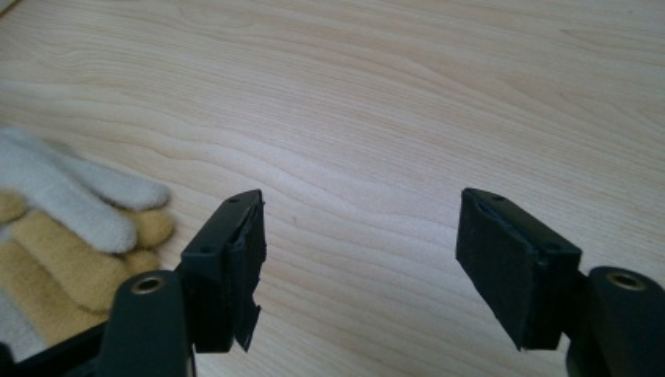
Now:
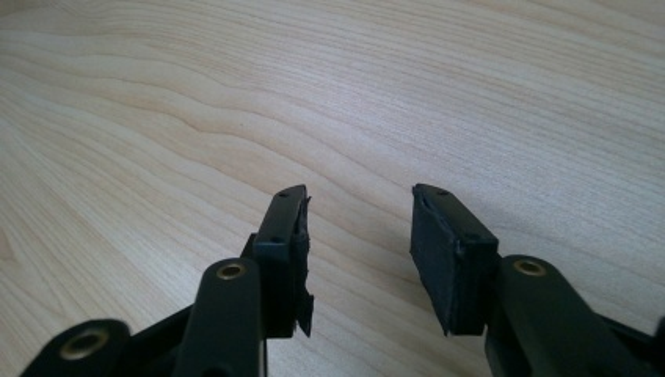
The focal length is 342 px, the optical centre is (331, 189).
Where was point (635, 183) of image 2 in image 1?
[476, 182]
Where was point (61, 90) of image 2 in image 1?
[35, 127]
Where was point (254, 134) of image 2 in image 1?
[217, 159]
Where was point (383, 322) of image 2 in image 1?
[320, 286]
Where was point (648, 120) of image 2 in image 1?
[480, 145]
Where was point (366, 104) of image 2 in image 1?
[303, 137]
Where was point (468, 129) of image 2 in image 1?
[374, 152]
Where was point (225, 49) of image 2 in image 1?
[192, 98]
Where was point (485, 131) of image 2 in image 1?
[385, 153]
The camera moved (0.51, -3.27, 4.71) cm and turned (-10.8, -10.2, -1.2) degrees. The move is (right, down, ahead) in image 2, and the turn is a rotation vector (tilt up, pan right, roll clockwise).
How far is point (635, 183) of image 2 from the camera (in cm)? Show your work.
Same point in image 1: (476, 182)
Lens distortion: small
With the camera's turn undone = (476, 182) rotated by (10.8, 10.2, 1.2) degrees = (560, 116)
Parallax in x = 560 - 635 = -75 px
Pixels from centre = 560 - 331 = 229 px
Depth = (focal length * move right - pixels from centre * move ahead) / parallax = (342 * 0.51 - 229 * 4.71) / (-75) = (174.42 - 1078.59) / (-75) = -904.17 / (-75) = 12.1 cm
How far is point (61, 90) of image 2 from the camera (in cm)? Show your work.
Same point in image 1: (35, 127)
Lens distortion: small
With the camera's turn undone = (35, 127) rotated by (10.8, 10.2, 1.2) degrees = (119, 64)
Parallax in x = 119 - 61 = 58 px
Pixels from centre = 119 - 331 = -212 px
Depth = (focal length * move right - pixels from centre * move ahead) / parallax = (342 * 0.51 - (-212) * 4.71) / 58 = (174.42 - (-998.52)) / 58 = 1172.94 / 58 = 20.2 cm
